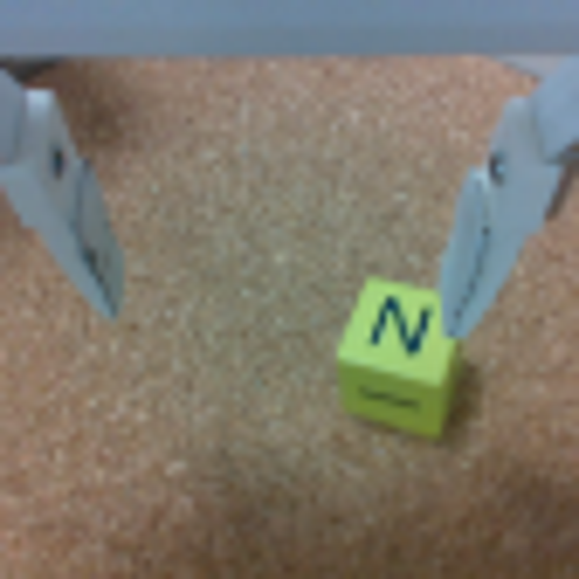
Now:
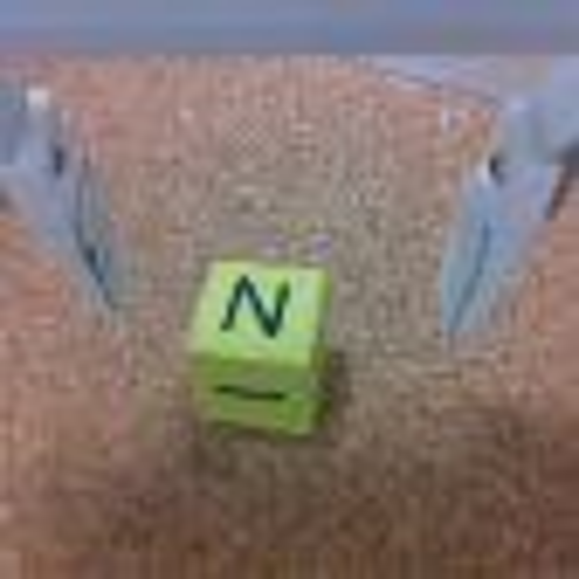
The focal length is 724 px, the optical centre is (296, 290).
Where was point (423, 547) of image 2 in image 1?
[530, 553]
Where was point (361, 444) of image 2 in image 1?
[483, 453]
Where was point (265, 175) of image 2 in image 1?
[419, 185]
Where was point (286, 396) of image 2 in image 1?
[418, 403]
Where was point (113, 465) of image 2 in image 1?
[270, 439]
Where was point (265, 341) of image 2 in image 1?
[407, 357]
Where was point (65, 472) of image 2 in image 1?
[231, 440]
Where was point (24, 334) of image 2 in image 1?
[202, 316]
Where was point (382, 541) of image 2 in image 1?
[493, 541]
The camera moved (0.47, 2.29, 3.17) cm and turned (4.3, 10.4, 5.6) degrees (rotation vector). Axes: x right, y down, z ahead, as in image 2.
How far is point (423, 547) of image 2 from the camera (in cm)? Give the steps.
Match in image 1: (530, 553)
Lens distortion: small
Without the rotation = (530, 553) rotated by (-4.3, -10.4, -5.6) degrees = (423, 585)
Parallax in y = 585 − 547 = 38 px
Pixels from centre = 585 − 290 = 295 px
Depth = (focal length × move down − pixels from centre × move ahead) / parallax = (724 × 2.29 − 295 × 3.17) / 38 = (1657.96 − 935.15) / 38 = 722.81 / 38 = 19.0 cm
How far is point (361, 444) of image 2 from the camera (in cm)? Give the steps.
Match in image 1: (483, 453)
Lens distortion: small
Without the rotation = (483, 453) rotated by (-4.3, -10.4, -5.6) degrees = (367, 492)
Parallax in y = 492 − 444 = 48 px
Pixels from centre = 492 − 290 = 202 px
Depth = (focal length × move down − pixels from centre × move ahead) / parallax = (724 × 2.29 − 202 × 3.17) / 48 = (1657.96 − 640.34) / 48 = 1017.62 / 48 = 21.2 cm
